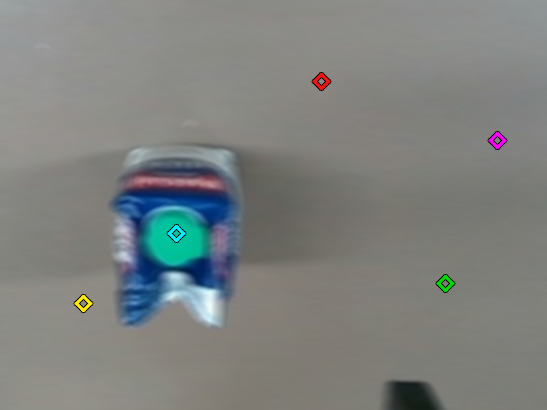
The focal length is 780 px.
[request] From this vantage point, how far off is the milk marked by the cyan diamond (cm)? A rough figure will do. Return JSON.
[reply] {"answer_cm": 43}
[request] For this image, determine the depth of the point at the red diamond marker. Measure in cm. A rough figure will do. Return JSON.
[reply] {"answer_cm": 62}
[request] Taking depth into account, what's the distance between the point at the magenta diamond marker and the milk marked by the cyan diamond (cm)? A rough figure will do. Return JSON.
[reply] {"answer_cm": 32}
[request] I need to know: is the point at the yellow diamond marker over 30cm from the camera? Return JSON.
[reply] {"answer": true}
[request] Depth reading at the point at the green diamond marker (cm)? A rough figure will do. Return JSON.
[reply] {"answer_cm": 67}
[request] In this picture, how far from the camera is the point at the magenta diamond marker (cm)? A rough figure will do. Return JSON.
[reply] {"answer_cm": 64}
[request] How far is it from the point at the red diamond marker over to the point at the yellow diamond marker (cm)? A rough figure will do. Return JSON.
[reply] {"answer_cm": 26}
